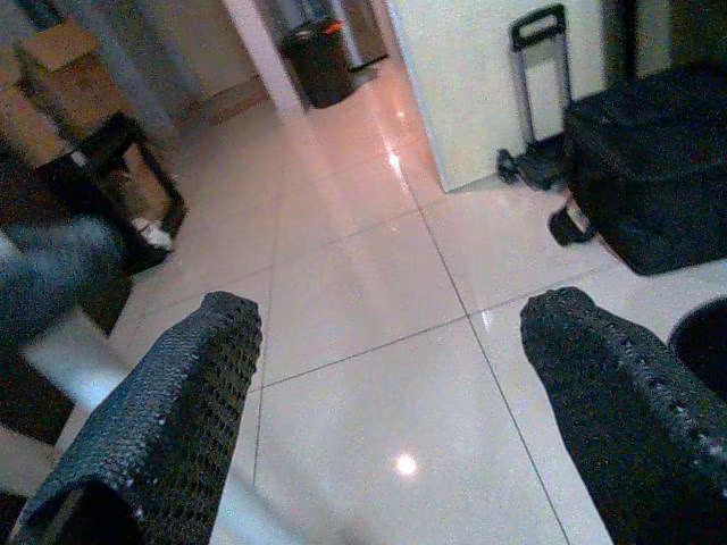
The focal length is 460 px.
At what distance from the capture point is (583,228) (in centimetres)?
106.2

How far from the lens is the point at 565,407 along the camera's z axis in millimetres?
87

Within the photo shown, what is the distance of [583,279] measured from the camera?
964 mm

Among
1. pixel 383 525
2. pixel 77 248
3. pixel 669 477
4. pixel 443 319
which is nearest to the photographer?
pixel 669 477

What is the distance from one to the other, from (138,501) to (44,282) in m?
0.119

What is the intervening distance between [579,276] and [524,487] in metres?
0.463

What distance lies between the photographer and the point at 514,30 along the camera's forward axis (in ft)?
3.799

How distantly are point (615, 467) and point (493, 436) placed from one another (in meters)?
0.806

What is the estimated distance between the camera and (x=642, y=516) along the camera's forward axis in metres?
0.066

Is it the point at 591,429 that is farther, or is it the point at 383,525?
the point at 383,525

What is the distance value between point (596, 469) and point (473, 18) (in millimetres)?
1300

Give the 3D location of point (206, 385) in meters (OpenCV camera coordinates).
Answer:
(-0.025, 0.019, 0.072)

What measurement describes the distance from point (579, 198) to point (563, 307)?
1123 mm

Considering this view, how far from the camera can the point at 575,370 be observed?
3.23 inches

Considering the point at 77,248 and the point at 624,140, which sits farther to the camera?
the point at 624,140

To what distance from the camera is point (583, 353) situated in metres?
0.079

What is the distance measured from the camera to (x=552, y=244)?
107.4 centimetres

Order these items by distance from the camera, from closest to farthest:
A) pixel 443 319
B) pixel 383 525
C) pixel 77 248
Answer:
pixel 77 248 → pixel 383 525 → pixel 443 319

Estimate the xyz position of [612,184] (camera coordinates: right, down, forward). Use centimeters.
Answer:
(49.1, -16.4, 89.3)

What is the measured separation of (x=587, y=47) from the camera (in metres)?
1.201

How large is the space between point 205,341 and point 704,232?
3.347ft

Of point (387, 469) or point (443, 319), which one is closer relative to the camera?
point (387, 469)

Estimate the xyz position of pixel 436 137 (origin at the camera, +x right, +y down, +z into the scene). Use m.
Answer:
(0.214, -0.378, 1.326)
